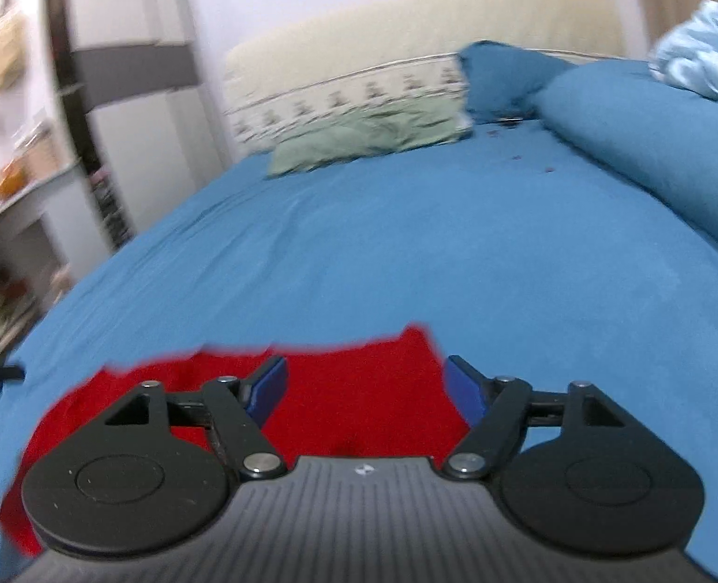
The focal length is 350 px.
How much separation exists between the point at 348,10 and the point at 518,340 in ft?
4.636

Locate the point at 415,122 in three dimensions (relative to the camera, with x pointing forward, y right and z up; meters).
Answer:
(0.872, 0.157, 0.469)

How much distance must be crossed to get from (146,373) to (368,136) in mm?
842

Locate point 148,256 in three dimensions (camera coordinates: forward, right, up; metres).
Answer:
(0.639, -0.447, 0.073)

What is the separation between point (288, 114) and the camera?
4.183 feet

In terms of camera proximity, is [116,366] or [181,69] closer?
[116,366]

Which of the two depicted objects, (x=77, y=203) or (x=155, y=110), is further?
(x=155, y=110)

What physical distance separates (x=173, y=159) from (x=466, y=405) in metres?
1.482

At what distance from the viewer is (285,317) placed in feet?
1.140

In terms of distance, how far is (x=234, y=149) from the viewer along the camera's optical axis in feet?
5.048

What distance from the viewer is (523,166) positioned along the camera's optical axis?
0.583m

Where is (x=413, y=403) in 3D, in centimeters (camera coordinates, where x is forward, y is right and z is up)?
(21.8, 3.6, -7.4)

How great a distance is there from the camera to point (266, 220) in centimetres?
64.1

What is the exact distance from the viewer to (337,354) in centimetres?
28.1

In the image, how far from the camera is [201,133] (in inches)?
54.21

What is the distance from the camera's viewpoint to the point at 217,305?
403 millimetres

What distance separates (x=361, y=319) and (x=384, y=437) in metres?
0.134

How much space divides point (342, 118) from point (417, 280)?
86.0 cm

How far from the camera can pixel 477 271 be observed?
33.3 cm

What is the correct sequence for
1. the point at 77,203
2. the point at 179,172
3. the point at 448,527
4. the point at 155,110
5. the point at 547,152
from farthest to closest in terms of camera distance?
the point at 179,172
the point at 155,110
the point at 77,203
the point at 547,152
the point at 448,527

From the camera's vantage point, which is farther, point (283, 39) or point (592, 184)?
point (283, 39)

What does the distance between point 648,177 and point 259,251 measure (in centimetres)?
59.7

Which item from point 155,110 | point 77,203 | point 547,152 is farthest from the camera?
point 155,110
